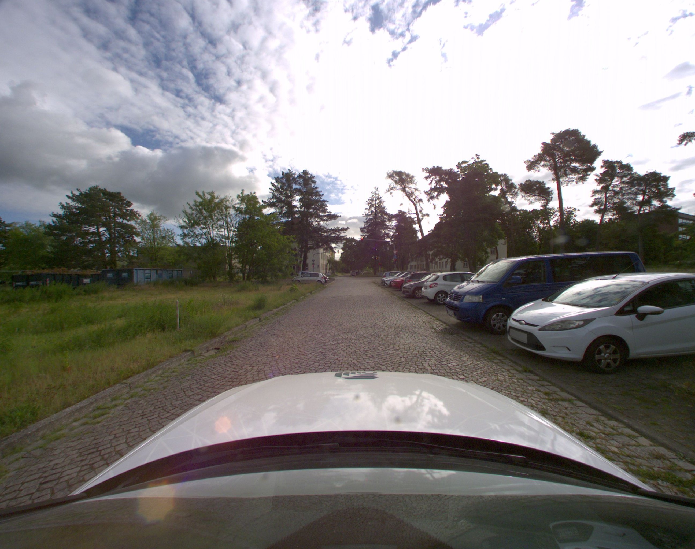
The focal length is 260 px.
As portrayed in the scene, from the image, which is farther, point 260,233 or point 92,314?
point 260,233

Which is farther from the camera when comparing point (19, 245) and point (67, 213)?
point (19, 245)

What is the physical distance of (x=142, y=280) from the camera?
873 inches

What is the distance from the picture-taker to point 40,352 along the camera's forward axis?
4625mm

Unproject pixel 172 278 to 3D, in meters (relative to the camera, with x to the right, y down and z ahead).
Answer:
(-18.00, 0.51, 26.02)

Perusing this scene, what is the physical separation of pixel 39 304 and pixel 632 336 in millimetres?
18925

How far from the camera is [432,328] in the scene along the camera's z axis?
721 centimetres

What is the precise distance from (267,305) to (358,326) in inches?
208

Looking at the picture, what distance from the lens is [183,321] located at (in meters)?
7.23

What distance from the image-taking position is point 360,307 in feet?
35.7

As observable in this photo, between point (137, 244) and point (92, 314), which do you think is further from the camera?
point (137, 244)

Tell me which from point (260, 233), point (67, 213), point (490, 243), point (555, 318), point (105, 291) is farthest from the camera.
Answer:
point (67, 213)

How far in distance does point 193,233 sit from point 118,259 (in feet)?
119

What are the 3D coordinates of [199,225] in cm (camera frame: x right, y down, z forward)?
(-1510, -460, 2568)

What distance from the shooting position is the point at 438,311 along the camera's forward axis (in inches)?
398

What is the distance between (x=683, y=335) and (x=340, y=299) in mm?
11599

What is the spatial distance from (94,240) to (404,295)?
197ft

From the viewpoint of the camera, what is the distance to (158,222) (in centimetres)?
5163

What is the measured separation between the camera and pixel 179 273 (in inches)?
1072

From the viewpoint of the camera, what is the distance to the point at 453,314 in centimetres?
706

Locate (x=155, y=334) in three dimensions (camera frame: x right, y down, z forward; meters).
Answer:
(-4.59, 1.41, 6.07)

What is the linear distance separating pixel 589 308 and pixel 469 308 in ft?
8.26

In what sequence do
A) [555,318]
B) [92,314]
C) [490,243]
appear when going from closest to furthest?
[555,318]
[92,314]
[490,243]
